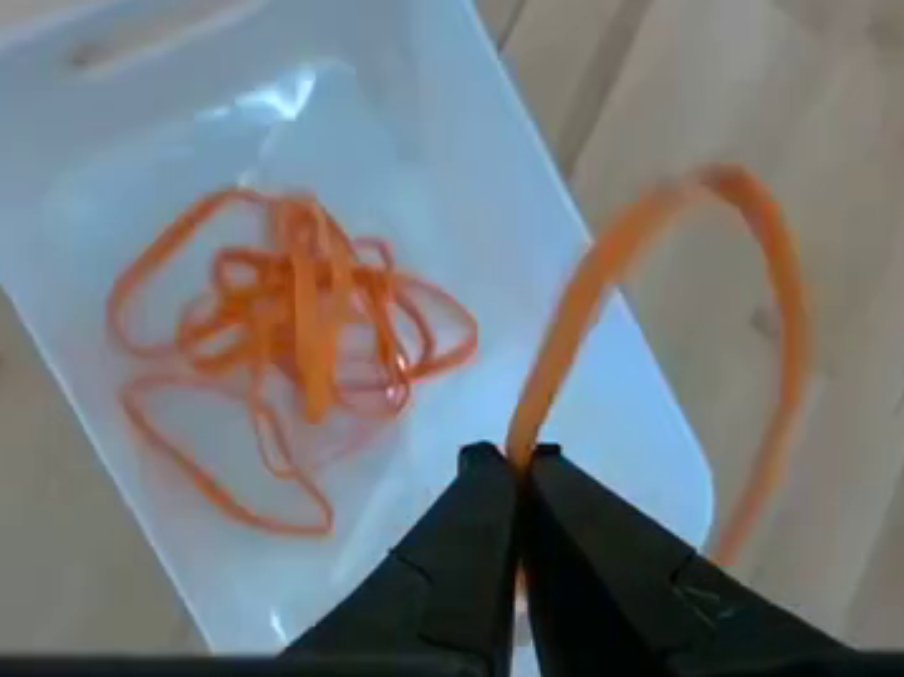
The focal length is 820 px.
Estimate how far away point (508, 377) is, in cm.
28.9
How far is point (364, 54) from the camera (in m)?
0.271
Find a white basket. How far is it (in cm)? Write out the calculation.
Position in the image: (321, 84)
Edges: (64, 386), (516, 95)
Size in pixels = sqrt((516 - 64)^2 + (386 - 95)^2) = 538 px
Real size: about 16.7 cm
Depth = focal length * real size / size in pixels = 820 * 16.7 / 538 = 25.5 cm
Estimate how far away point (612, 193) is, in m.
0.307
